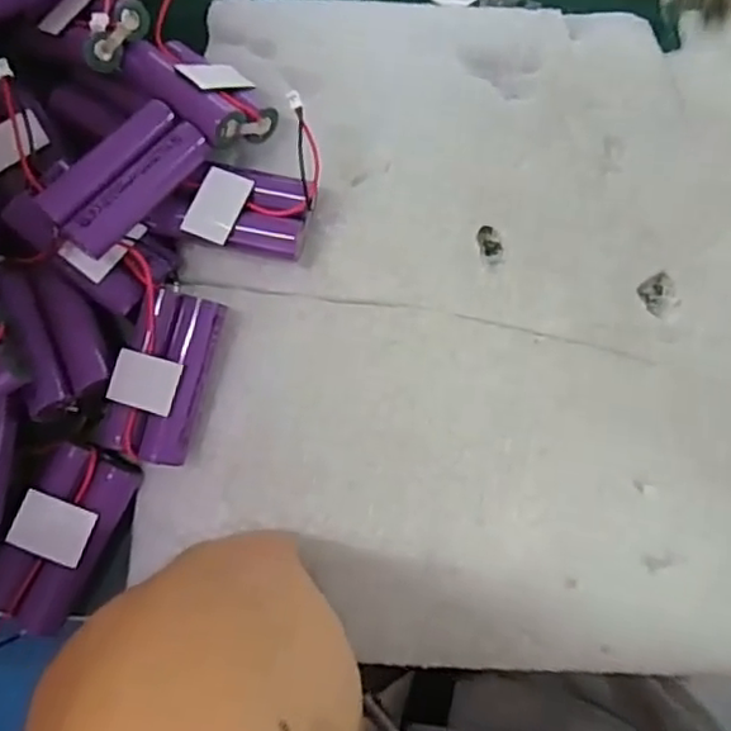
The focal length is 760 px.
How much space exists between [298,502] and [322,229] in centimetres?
11.4

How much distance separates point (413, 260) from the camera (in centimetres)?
32.6

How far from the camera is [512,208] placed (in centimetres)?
32.6

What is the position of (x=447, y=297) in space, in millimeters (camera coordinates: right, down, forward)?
(36, -31, 323)

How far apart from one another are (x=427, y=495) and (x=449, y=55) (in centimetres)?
19.8

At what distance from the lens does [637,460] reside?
0.31 metres

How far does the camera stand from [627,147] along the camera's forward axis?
322 millimetres

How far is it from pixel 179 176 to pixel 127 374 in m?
0.08

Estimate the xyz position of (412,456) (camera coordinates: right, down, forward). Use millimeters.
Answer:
(20, 35, 316)

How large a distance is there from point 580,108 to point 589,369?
11.8cm

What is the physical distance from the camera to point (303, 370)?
0.32 meters

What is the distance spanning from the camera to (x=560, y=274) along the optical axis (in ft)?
1.05

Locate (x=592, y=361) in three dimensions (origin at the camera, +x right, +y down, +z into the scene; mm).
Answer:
(95, -3, 315)

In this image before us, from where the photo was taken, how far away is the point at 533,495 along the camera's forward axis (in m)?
0.31

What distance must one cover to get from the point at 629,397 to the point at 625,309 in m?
0.04

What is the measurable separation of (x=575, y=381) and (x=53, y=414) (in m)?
0.21

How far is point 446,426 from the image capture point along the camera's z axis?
31.6cm

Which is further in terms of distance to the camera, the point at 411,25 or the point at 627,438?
the point at 411,25

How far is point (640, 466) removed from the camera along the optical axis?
1.008ft
